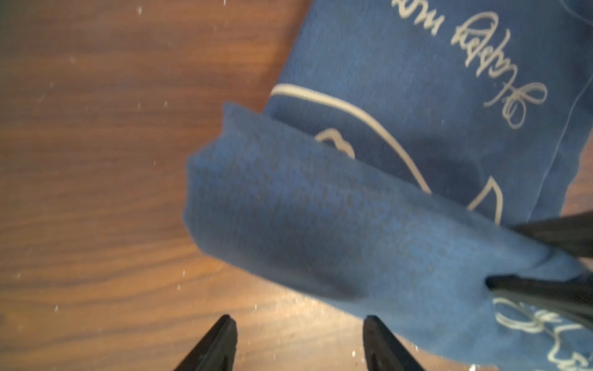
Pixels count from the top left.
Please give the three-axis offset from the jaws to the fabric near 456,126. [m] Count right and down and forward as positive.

(0.113, -0.061, 0.089)

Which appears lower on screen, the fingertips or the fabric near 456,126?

the fingertips

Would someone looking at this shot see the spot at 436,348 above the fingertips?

no

